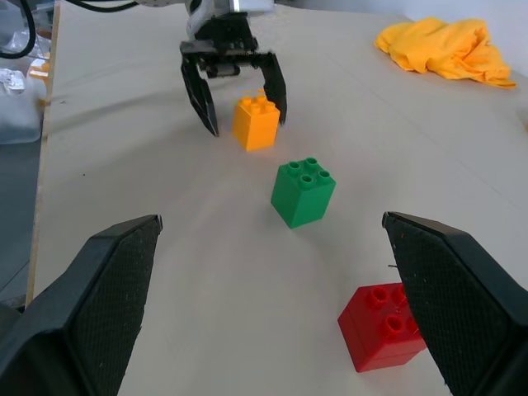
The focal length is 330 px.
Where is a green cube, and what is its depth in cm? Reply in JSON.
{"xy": [302, 191], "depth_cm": 22.8}
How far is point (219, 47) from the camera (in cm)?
29.8
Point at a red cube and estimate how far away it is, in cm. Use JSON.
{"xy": [381, 326], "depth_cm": 15.8}
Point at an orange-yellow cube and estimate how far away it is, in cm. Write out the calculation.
Location: (255, 123)
Endpoints: (232, 119), (278, 122)
Size in pixels = √((278 - 232)² + (122 - 119)²) = 46 px
Real size ≈ 4.5 cm
Depth = focal length × real size / size in pixels = 330 × 4.5 / 46 = 32.3 cm
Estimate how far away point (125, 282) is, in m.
0.07
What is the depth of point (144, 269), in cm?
8.8
